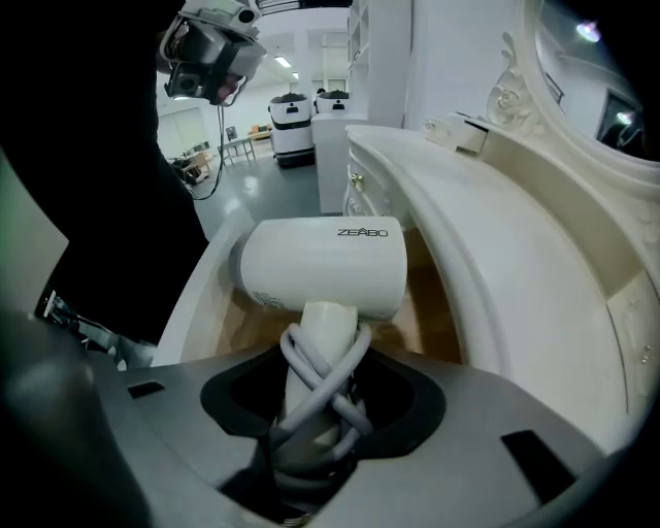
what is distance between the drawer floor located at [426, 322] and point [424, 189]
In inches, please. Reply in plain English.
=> Straight line: 6.8 in.
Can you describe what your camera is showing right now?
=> A gripper is at a white hair dryer with its grey cord wrapped around the handle, over an open drawer of a white dressing table, with a room in the background.
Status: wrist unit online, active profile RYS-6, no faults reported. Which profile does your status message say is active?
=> RYS-6
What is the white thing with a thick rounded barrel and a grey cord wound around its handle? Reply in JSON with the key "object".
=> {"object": "hair dryer"}
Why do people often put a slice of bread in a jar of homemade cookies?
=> The cookies take up moisture from the bread and stay soft.
